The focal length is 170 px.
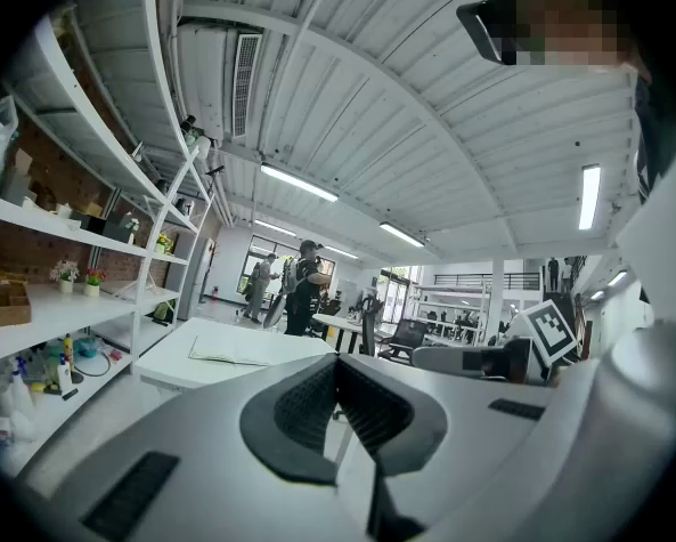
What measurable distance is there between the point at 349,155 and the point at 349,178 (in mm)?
477

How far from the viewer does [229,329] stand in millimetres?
789

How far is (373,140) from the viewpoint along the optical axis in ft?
5.790

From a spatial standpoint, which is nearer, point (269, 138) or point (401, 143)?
point (401, 143)

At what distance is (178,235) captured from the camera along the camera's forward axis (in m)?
2.281

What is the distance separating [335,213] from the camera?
382.2 cm

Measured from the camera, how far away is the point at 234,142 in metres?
2.009

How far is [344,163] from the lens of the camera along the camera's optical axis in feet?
7.378

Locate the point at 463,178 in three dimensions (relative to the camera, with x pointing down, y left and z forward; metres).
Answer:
(-1.258, -1.714, 1.881)

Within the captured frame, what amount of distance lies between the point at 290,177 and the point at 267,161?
2.072ft

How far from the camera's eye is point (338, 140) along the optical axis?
186.9 centimetres

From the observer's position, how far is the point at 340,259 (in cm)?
499.2

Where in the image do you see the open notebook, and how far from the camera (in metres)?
(236, 350), 0.580 metres

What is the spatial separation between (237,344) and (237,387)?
29.22 inches

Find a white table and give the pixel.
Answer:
[185,370]

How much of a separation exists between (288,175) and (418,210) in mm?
2307

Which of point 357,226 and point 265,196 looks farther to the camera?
point 357,226

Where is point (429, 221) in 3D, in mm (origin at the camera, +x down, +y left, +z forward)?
(-987, -1838, 3168)

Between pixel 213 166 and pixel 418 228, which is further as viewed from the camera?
pixel 418 228
